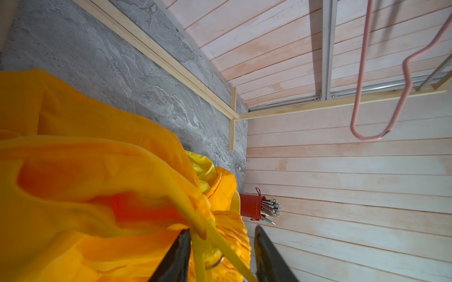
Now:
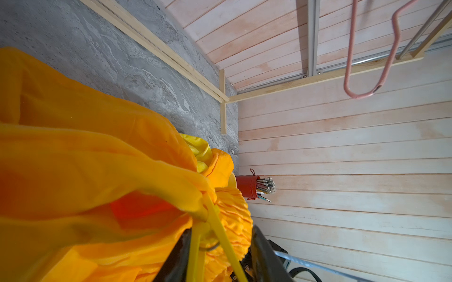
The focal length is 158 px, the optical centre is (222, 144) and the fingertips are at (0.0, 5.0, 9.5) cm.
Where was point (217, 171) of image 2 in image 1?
[220, 191]
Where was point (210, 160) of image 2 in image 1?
[213, 180]
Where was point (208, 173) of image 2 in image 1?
[210, 194]
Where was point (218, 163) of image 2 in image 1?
[221, 184]
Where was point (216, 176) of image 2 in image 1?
[218, 197]
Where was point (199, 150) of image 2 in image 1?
[203, 169]
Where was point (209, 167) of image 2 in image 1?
[212, 188]
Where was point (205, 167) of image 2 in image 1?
[207, 187]
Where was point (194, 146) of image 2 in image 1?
[199, 164]
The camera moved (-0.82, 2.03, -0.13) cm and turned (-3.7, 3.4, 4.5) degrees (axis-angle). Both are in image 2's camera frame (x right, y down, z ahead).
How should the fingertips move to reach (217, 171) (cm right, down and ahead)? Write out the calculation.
In image 1: (220, 191)
Lens distortion: small, but non-square pixels can throw off triangulation
Depth ≈ 34.2 cm
Right of the camera ≈ -0.9 cm
Down from the camera ≈ 5.5 cm
From the fingertips = (right, down, depth) − fingertips = (-0.9, 5.5, 34.2) − (0.0, 5.0, 9.5) = (-0.9, 0.5, 24.7) cm
Between the fingers? no
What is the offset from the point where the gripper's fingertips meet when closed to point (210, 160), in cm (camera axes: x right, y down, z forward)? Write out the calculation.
In image 1: (213, 180)
Lens distortion: small, but non-square pixels can throw off triangulation
Depth ≈ 33.9 cm
Right of the camera = (x − centre x) × depth ÷ focal length = (210 − 222) × 33.9 ÷ 158 = -2.6 cm
Down from the camera = (y − centre y) × depth ÷ focal length = (160 − 144) × 33.9 ÷ 158 = 3.4 cm
From the fingertips = (right, down, depth) − fingertips = (-2.6, 3.4, 33.9) − (0.0, 5.0, 9.5) = (-2.6, -1.6, 24.4) cm
Between the fingers? no
